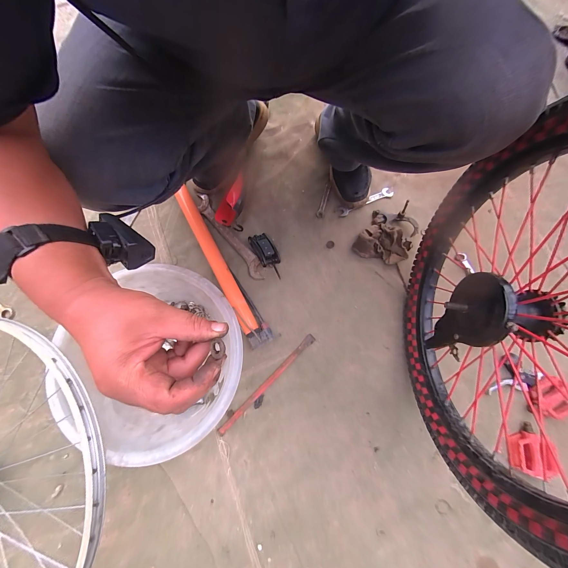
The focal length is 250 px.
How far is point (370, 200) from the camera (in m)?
0.645
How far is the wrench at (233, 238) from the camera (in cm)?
62.0
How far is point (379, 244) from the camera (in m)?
0.573
